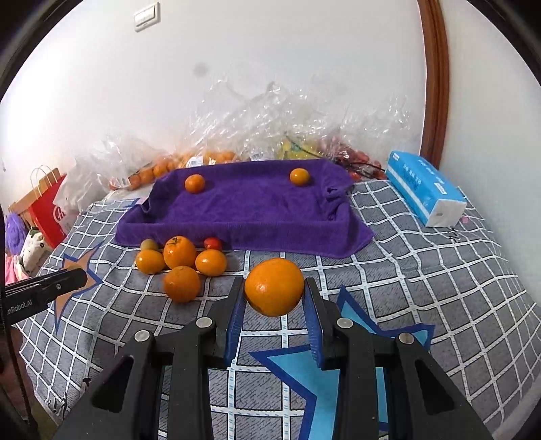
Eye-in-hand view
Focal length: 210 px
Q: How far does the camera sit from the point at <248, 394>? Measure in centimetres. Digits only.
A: 12.5
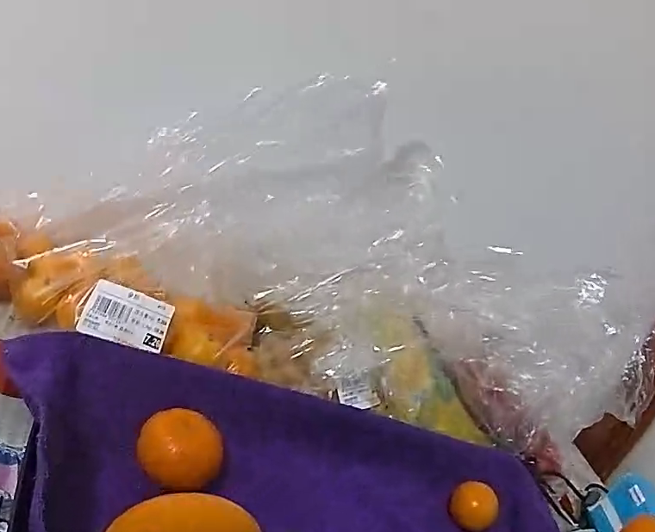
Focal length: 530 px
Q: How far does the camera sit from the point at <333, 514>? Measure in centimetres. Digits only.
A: 26.7
